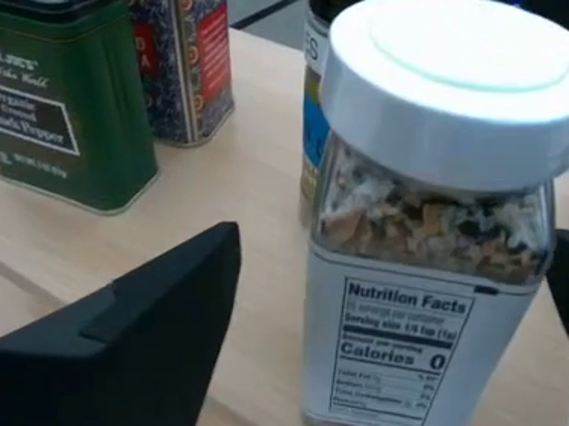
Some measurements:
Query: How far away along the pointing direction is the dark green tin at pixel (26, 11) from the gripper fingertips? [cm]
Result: 5.1 centimeters.
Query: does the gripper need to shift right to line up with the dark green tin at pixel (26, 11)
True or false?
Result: False.
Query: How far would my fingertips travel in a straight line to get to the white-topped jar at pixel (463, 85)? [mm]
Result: 51 millimeters.
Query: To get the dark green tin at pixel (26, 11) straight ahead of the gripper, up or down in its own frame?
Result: Up.
